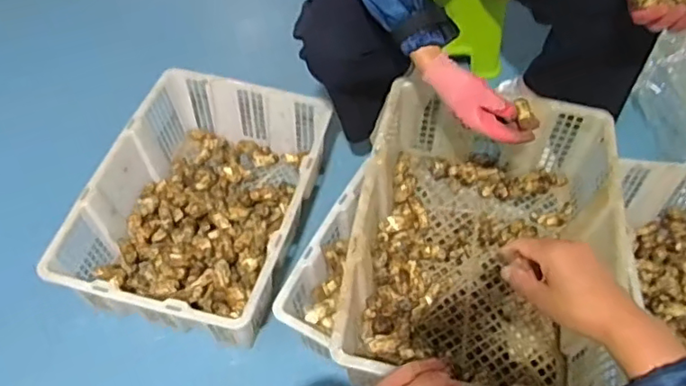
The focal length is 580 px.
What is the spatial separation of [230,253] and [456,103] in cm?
51.8

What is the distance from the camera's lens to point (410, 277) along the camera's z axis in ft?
2.92

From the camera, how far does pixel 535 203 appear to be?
1002mm

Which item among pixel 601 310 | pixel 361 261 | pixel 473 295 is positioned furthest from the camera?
pixel 473 295

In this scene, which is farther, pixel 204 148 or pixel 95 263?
pixel 204 148

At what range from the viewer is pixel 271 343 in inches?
41.66

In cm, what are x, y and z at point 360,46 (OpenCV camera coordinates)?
(2.9, -23.7, 94.1)

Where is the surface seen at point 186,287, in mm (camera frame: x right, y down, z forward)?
(-275, 167, 1051)

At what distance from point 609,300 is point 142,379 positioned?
32.58 inches

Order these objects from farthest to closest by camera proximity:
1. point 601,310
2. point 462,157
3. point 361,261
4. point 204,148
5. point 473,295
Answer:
point 204,148 > point 462,157 > point 473,295 > point 361,261 > point 601,310

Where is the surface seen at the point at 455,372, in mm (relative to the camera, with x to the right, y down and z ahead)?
(159, 252, 816)

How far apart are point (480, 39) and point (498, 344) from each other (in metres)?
0.77

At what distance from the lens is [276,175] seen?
1.25 m

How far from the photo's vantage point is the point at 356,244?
30.90 inches

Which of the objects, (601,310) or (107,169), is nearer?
(601,310)

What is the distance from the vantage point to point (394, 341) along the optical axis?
0.82 metres

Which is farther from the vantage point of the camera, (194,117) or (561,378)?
(194,117)

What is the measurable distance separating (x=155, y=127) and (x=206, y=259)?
0.33m

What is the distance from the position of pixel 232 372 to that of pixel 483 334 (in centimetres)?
44.6

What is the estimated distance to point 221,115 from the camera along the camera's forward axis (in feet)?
4.16

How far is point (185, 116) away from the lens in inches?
51.26

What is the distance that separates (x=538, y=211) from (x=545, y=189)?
4.2 centimetres

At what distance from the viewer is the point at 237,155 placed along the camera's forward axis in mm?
1278
